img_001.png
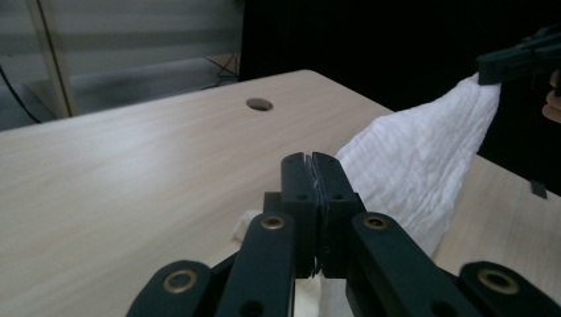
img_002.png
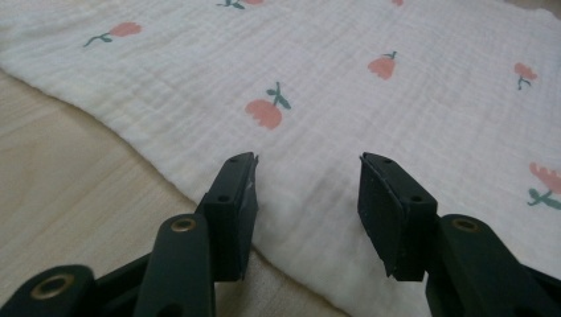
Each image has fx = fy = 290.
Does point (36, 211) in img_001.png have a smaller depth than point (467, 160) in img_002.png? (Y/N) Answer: N
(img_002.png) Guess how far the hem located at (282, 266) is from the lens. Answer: 105 mm
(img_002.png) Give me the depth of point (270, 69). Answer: 158 mm
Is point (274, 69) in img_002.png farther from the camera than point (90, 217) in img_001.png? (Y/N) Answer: N
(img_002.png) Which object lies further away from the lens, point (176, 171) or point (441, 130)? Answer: Point (441, 130)
